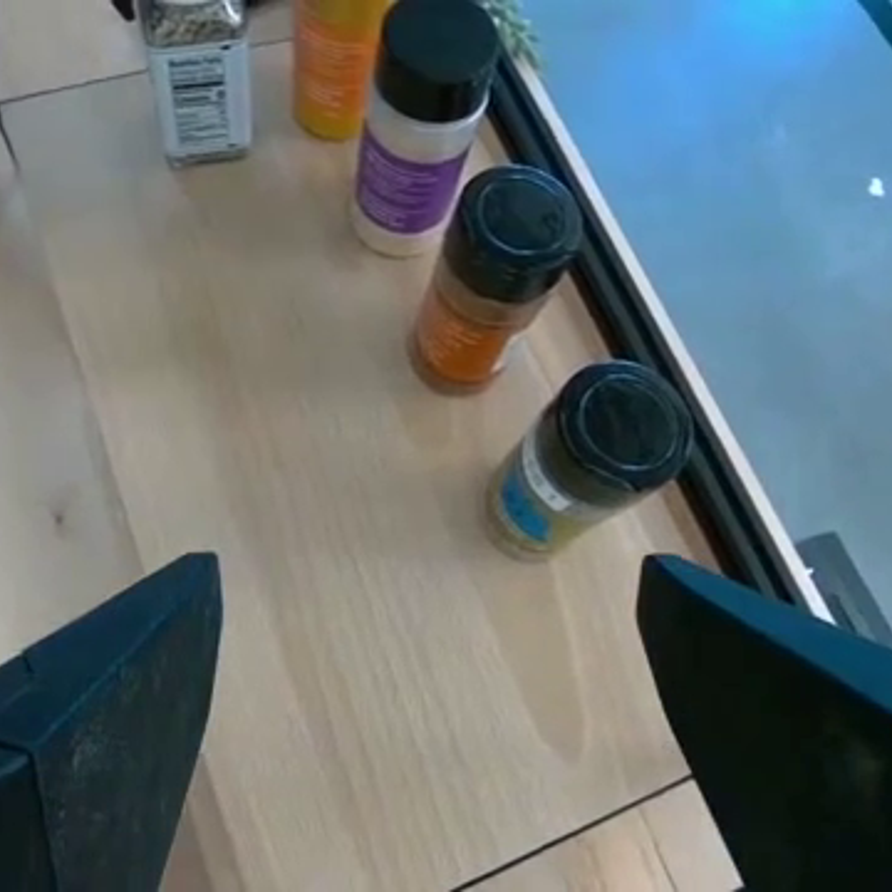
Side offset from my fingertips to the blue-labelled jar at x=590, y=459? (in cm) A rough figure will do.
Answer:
6 to the right
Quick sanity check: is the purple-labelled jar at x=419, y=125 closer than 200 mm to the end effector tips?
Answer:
No.
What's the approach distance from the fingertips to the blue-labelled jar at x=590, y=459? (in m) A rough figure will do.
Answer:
0.13
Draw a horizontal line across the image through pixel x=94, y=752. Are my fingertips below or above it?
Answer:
Above.
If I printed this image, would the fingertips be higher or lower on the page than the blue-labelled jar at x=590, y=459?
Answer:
Lower.
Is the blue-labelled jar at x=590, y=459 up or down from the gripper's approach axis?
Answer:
down
